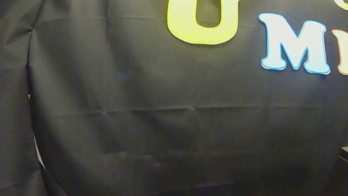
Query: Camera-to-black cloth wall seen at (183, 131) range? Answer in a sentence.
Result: In camera coordinates, the black cloth wall seen at (183, 131) has a depth of 0.697 metres.
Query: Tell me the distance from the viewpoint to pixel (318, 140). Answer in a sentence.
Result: Relative to the camera, pixel (318, 140) sits at a depth of 0.725 metres.
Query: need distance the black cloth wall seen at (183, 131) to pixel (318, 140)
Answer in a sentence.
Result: Measured in 3D, the distance from the black cloth wall seen at (183, 131) to pixel (318, 140) is 0.671 metres.
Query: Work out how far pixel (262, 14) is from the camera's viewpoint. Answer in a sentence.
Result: Pixel (262, 14) is at a depth of 0.696 metres.
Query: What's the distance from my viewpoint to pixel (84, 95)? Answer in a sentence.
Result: The range from the camera to pixel (84, 95) is 0.591 metres.
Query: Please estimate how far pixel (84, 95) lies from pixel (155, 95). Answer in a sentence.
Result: The distance separating pixel (84, 95) and pixel (155, 95) is roughly 0.247 metres.
